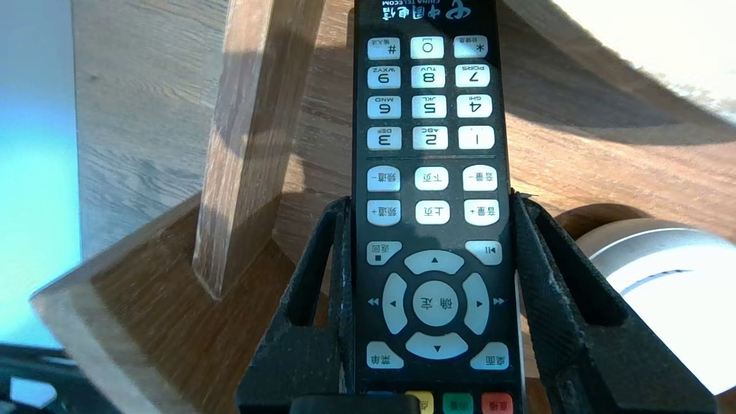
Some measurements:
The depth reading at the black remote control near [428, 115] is 9 cm.
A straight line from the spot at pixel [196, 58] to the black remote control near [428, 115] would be 62 cm long.
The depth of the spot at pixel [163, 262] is 13 cm.
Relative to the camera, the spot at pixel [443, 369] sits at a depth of 8 cm.
